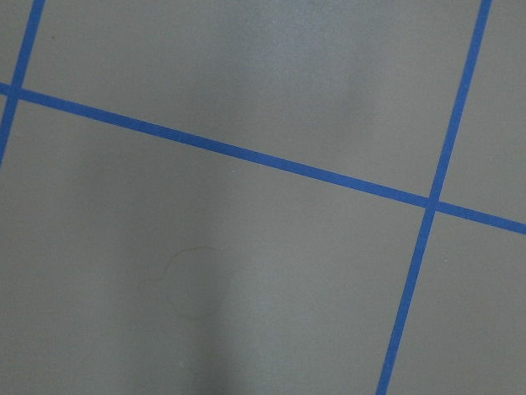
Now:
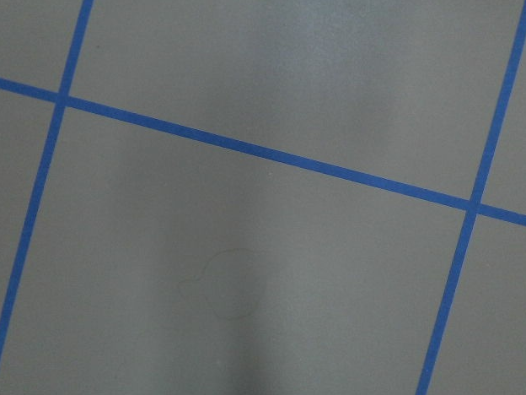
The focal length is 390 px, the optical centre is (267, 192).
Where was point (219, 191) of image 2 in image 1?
[181, 188]
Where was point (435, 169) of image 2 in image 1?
[395, 167]
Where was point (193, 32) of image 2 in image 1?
[154, 25]
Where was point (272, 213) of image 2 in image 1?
[235, 211]
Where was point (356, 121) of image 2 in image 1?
[319, 118]
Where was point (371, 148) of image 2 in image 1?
[333, 145]
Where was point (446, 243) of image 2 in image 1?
[406, 240]
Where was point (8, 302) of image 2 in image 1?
out of view
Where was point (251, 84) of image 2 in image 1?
[214, 80]
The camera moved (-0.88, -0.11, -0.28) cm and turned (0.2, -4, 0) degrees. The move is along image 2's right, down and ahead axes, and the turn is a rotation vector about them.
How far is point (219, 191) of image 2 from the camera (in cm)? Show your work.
Same point in image 1: (181, 188)
Lens distortion: small
With the camera's turn undone = (181, 188) rotated by (-0.2, 4, 0) degrees = (209, 189)
Shift in x = 209 - 219 = -10 px
Pixels from centre = 209 - 267 = -58 px
Depth = (focal length × move right - pixels from centre × move ahead) / shift = (390 × (-0.88) - (-58) × (-0.28)) / (-10) = (-343.2 - 16.24) / (-10) = -359.44 / (-10) = 35.9 cm
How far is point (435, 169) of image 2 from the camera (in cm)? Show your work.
Same point in image 1: (395, 167)
Lens distortion: small
With the camera's turn undone = (395, 167) rotated by (-0.2, 4, 0) degrees = (426, 168)
Shift in x = 426 - 435 = -9 px, too small to triangulate
Depth by eye ≈ 34.2 cm
